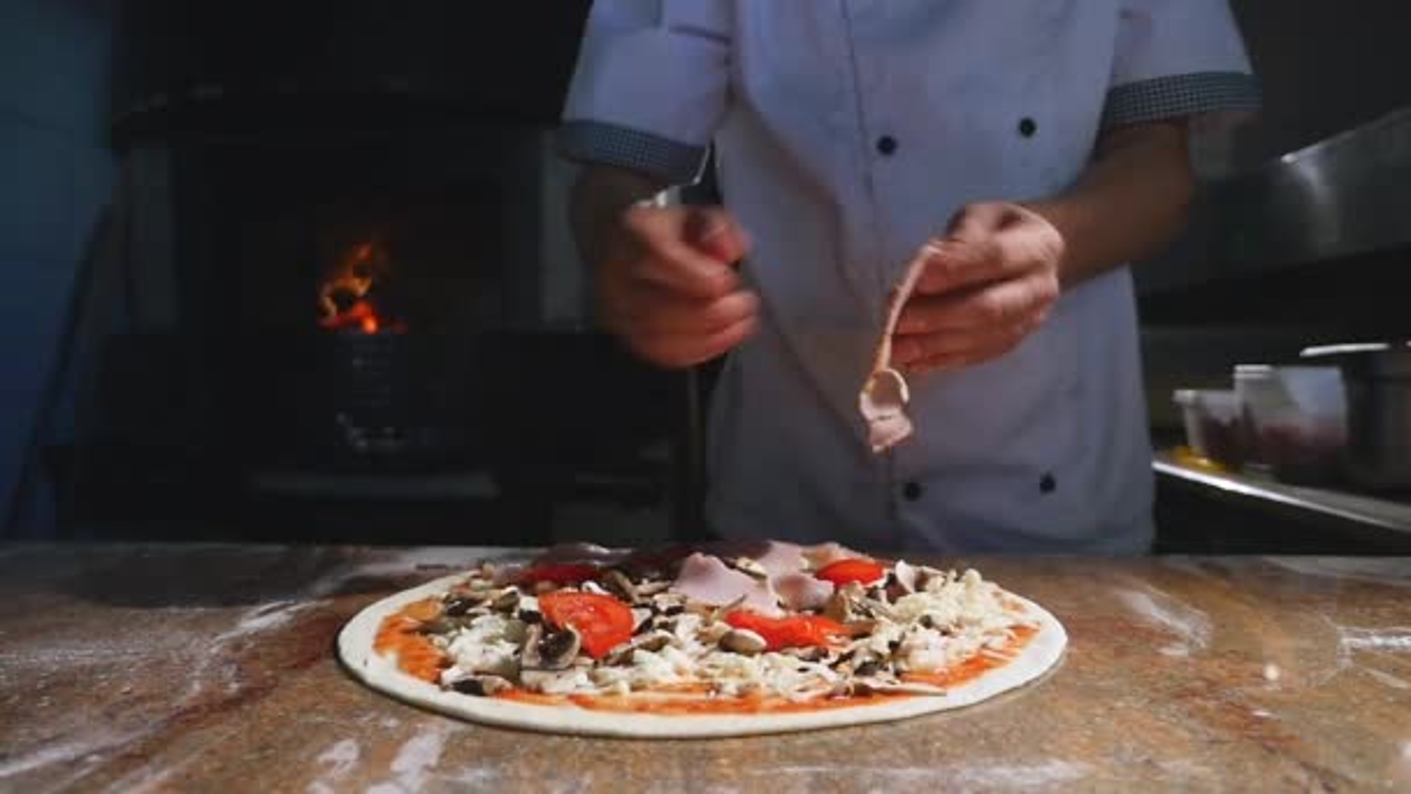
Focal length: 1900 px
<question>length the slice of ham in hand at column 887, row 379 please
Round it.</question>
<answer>The length of the slice of ham in hand at column 887, row 379 is about 11 cm.</answer>
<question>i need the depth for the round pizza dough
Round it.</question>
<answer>Along the camera's viewing axis, the round pizza dough is 86 cm out.</answer>
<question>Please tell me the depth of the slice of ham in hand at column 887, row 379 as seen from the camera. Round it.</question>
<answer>The z-distance from the camera to the slice of ham in hand at column 887, row 379 is 103 cm.</answer>
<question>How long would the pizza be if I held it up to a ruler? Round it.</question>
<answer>The actual length of the pizza is close to 37 cm.</answer>
